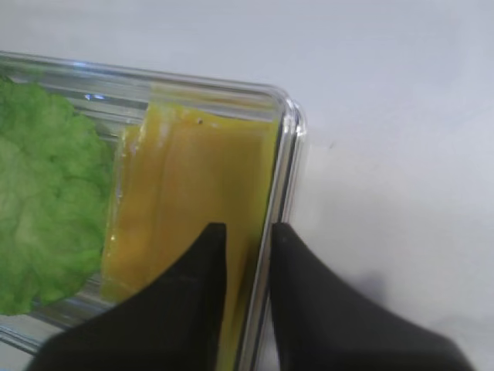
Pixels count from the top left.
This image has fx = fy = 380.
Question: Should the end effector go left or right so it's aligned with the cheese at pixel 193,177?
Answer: left

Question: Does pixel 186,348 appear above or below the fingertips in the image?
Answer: below

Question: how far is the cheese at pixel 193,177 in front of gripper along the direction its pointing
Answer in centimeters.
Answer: 4.7 cm

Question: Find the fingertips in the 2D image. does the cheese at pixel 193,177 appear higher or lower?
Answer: higher

